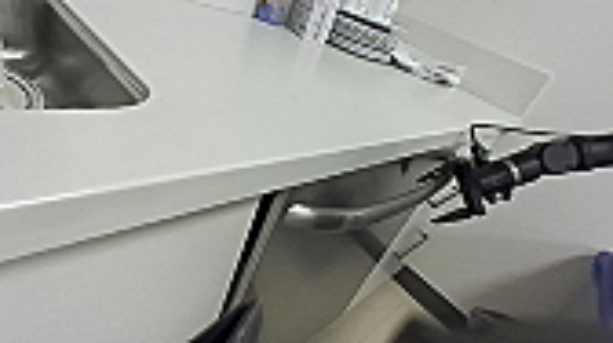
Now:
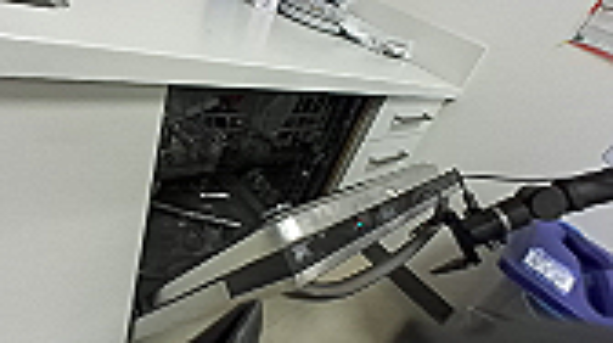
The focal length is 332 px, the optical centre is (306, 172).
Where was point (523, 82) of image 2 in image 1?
[594, 112]
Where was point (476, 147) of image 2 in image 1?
hidden
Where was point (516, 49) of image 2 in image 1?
[586, 77]
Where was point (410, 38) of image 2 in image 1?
[461, 63]
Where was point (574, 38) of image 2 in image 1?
out of view
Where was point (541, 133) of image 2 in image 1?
hidden
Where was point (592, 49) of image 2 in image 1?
out of view
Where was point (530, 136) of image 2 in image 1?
hidden
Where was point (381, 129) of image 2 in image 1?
hidden
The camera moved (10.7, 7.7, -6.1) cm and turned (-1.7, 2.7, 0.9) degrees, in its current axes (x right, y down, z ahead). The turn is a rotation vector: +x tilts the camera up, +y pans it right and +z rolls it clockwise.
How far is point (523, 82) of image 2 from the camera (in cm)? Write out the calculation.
Same point in image 1: (594, 112)
Lens distortion: small
With the camera's turn undone = (594, 112) rotated by (1.7, -2.7, -0.9) degrees = (568, 100)
Shift in x = 568 - 523 = 45 px
Pixels from centre = 568 - 306 = 262 px
Depth = (focal length · move right - pixels from centre · move ahead) / shift = (332 · 10.7 - 262 · (-6.1)) / 45 = (3552.4 - (-1598.2)) / 45 = 5150.6 / 45 = 114.5 cm
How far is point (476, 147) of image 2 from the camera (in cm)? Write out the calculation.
Same point in image 1: hidden, so can't triangulate
Estimated depth ≈ 124.9 cm
